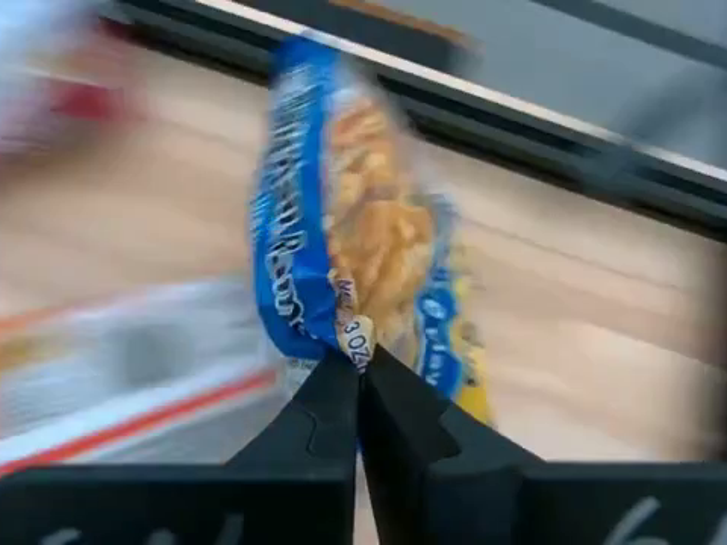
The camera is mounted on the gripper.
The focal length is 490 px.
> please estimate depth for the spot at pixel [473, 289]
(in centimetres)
23.8 cm
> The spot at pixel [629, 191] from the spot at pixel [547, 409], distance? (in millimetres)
111 mm
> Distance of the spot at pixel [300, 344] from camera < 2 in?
No
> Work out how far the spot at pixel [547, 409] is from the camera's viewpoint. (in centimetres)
22.9 cm
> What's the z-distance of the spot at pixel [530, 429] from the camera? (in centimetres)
22.6 cm
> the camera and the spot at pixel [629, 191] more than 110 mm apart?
Yes
